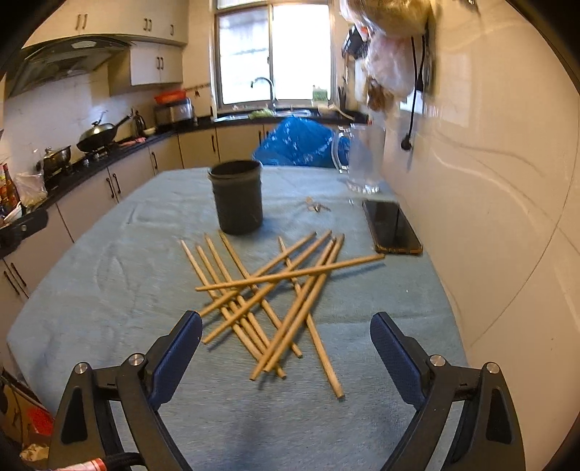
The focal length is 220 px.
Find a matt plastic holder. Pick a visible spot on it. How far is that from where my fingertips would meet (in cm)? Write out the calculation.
Where the fingertips would meet: at (287, 311), depth ≈ 12.9 cm
Matt plastic holder: at (237, 198), depth ≈ 30.5 cm
Forward = object depth - fingertip depth = 30.5 - 12.9 = 17.6 cm
Right of the fingertips ≈ -6.9 cm
Down from the fingertips ≈ -11.0 cm
Total distance = √(forward² + right² + down²) = √(17.6² + (-6.9)² + (-11.0)²) = 21.9 cm
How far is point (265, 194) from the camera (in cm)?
45.7
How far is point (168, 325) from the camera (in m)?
0.211
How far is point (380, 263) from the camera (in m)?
0.288
